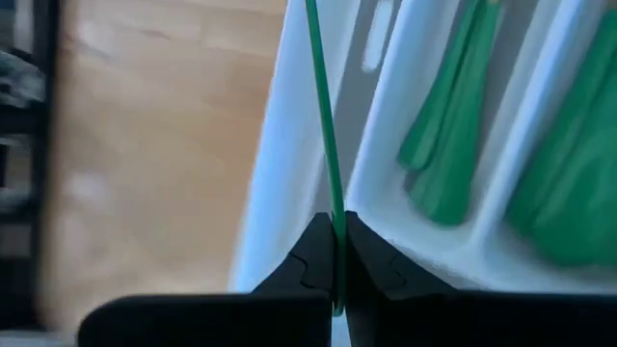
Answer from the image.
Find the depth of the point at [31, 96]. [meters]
0.478 meters
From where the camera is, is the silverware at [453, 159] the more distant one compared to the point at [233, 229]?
Nope
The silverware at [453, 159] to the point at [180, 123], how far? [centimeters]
26.4 centimeters
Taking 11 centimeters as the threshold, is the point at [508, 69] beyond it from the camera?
Yep
